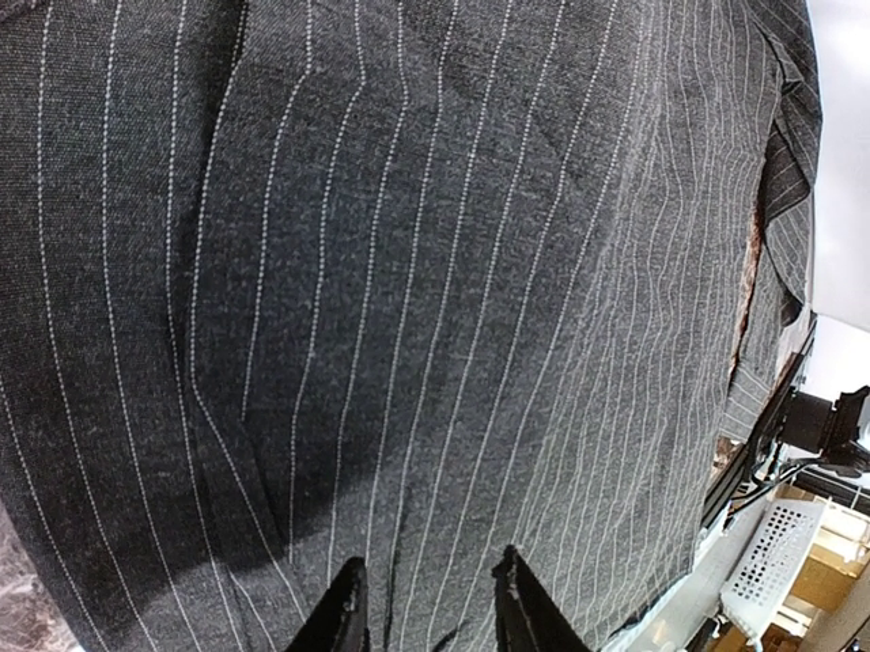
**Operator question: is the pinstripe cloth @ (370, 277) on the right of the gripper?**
No

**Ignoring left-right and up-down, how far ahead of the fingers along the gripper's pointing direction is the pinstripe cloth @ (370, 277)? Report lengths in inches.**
Approximately 1.4 inches

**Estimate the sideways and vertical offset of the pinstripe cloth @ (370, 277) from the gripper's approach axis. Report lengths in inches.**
0.6 inches to the left; 2.2 inches up

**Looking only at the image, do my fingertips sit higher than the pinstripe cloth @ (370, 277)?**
No

